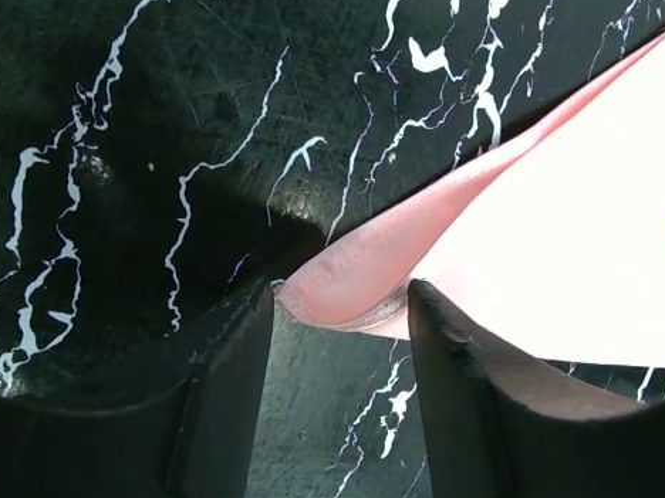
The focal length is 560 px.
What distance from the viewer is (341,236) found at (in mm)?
164

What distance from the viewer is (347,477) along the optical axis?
0.196 m

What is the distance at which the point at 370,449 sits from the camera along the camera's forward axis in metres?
0.198

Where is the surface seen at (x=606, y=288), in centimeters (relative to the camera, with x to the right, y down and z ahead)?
(12.2, 1.8, 24.5)

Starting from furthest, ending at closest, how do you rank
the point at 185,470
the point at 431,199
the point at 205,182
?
the point at 431,199
the point at 205,182
the point at 185,470

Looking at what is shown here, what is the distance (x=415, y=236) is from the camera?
0.568ft

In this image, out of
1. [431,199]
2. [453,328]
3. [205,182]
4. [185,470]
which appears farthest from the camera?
[431,199]

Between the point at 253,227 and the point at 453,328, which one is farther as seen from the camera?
the point at 253,227

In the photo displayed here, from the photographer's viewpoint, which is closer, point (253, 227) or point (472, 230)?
point (253, 227)

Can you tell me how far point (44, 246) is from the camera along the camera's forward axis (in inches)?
4.75

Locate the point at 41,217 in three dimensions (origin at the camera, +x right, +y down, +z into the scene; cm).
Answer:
(-6.2, -0.7, 11.9)

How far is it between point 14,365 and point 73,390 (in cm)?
6.1

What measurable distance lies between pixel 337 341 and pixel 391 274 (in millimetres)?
27

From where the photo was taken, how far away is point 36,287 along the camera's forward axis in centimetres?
12.2

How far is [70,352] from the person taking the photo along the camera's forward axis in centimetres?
13.1

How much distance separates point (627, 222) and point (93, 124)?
0.218 m

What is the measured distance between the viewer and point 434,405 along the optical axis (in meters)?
0.115

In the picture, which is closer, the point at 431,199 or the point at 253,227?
the point at 253,227

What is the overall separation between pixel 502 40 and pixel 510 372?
12.7cm

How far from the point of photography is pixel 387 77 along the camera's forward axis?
15.5cm

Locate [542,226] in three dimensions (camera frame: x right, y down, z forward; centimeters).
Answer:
(8.0, -0.9, 20.9)

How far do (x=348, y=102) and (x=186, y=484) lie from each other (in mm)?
107

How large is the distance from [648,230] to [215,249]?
0.206 meters
